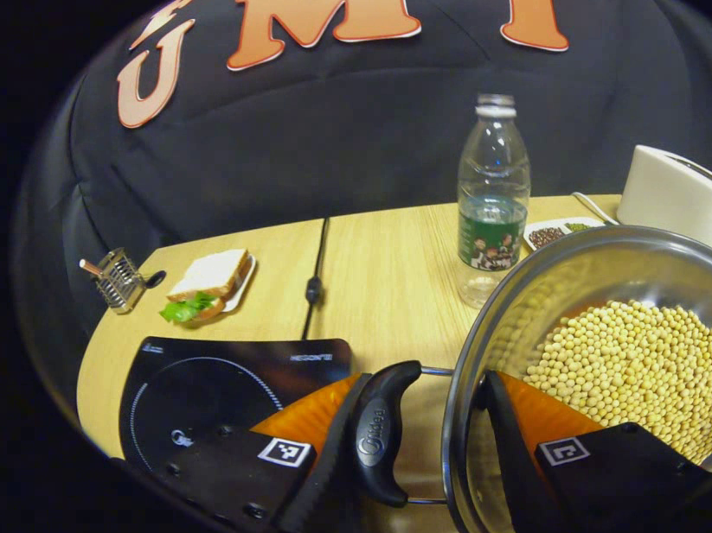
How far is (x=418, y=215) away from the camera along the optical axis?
476mm

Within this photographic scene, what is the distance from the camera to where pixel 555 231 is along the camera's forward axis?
329 mm

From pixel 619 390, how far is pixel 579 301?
92 millimetres

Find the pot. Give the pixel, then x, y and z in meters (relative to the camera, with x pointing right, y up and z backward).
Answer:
(630, 357), at (0.202, -0.087, -0.119)

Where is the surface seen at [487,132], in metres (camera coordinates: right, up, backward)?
(0.097, 0.121, -0.172)

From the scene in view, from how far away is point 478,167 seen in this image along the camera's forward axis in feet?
0.620

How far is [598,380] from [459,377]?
12.8 cm

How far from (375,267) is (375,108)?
0.987 feet

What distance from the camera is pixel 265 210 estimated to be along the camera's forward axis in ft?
1.816

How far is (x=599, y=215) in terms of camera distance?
1.166 ft

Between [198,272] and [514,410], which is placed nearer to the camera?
[514,410]

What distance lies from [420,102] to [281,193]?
0.326m

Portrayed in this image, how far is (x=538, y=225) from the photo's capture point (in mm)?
347

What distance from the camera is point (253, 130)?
433mm

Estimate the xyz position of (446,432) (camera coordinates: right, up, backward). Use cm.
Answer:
(3.2, -7.9, -8.9)

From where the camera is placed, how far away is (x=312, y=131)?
0.429 m

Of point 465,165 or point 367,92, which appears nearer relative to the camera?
point 465,165

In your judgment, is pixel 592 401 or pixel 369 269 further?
pixel 369 269

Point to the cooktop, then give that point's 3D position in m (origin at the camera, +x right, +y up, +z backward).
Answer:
[214,383], at (-0.133, -0.116, -0.201)
